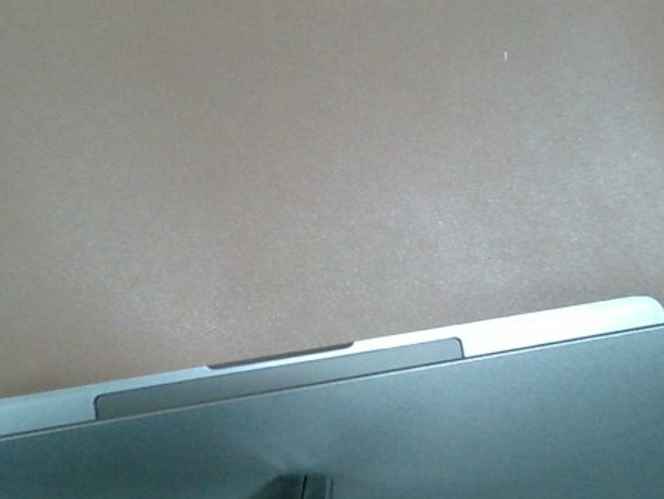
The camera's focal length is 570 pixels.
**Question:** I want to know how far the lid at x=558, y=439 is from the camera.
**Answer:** approx. 16.3 cm

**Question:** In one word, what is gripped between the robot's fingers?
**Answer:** Nothing

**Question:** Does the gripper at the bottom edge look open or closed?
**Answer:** Closed, or nearly so

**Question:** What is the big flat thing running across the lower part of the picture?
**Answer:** A grey, laptop-like device

